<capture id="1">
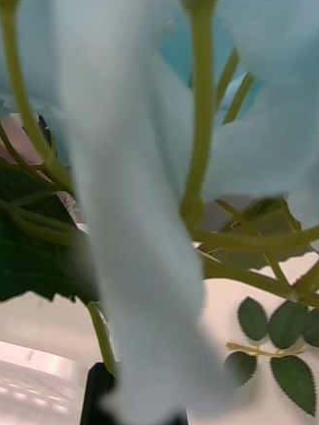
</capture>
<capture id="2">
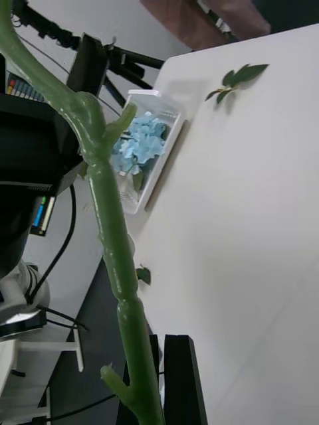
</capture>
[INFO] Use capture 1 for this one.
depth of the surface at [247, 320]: 39.4 centimetres.
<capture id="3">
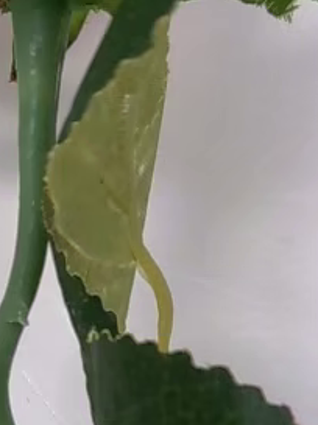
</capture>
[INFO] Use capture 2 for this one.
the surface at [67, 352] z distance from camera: 322.6 centimetres.
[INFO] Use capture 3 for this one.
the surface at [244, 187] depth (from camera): 14.1 centimetres.
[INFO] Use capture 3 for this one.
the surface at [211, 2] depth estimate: 13.7 centimetres.
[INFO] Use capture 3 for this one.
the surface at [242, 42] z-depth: 13.8 centimetres.
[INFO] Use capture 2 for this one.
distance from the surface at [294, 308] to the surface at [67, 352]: 351.9 centimetres.
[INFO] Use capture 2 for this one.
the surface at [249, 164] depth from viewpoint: 51.7 centimetres.
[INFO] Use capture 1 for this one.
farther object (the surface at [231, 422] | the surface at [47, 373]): The surface at [231, 422].
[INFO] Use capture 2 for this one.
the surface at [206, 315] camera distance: 50.9 centimetres.
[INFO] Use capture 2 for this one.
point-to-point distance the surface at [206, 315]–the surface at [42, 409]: 396.7 centimetres.
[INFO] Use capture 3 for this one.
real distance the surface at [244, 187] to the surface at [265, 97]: 2.0 centimetres.
